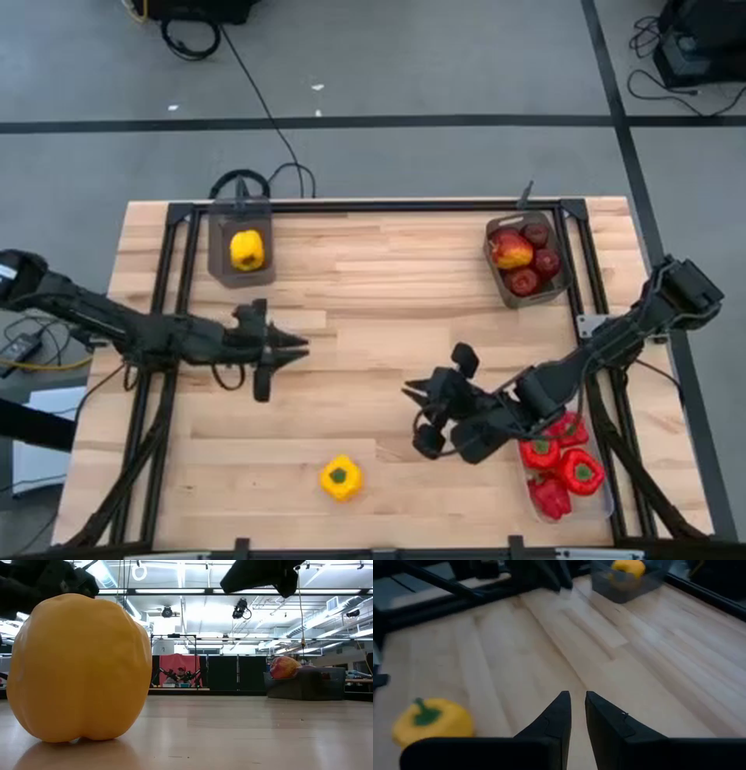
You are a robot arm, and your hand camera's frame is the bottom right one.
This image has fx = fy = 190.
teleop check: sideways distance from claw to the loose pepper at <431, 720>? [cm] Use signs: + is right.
-15.9
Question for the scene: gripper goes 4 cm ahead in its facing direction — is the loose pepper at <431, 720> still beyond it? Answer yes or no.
yes
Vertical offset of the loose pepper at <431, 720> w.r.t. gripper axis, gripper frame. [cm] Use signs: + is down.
7.8
